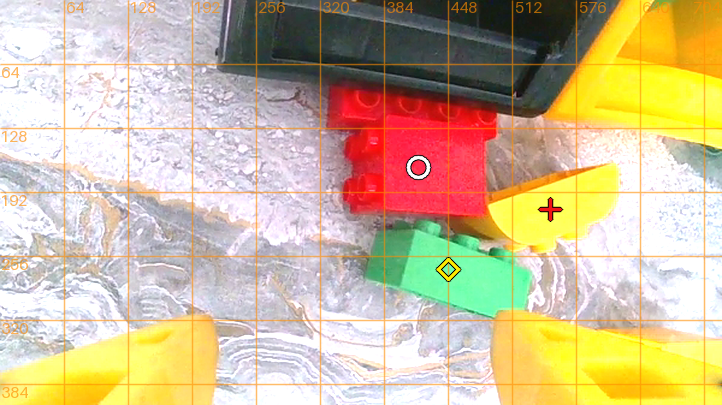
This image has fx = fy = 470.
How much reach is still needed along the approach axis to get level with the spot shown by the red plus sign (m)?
0.079 m
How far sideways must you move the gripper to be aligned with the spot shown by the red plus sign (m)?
0.073 m to the right
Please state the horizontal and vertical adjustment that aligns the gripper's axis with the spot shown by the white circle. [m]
0.022 m to the right; 0.002 m up
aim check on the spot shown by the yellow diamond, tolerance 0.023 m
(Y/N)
N
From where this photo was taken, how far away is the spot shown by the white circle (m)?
0.157 m
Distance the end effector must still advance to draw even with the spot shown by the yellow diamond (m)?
0.056 m
